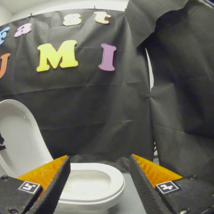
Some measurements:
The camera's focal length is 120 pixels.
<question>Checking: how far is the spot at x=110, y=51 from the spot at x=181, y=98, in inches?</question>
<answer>As the crow flies, the spot at x=110, y=51 to the spot at x=181, y=98 is 31.8 in.</answer>
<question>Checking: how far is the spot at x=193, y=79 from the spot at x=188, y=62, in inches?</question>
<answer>As the crow flies, the spot at x=193, y=79 to the spot at x=188, y=62 is 4.9 in.</answer>
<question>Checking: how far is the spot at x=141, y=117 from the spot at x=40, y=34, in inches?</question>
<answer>As the crow flies, the spot at x=141, y=117 to the spot at x=40, y=34 is 56.0 in.</answer>
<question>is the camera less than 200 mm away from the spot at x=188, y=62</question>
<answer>no</answer>
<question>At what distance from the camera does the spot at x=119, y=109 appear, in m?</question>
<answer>The depth of the spot at x=119, y=109 is 1.114 m.</answer>
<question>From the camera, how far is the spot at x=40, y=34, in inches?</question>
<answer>The estimated depth of the spot at x=40, y=34 from the camera is 34.0 in.</answer>
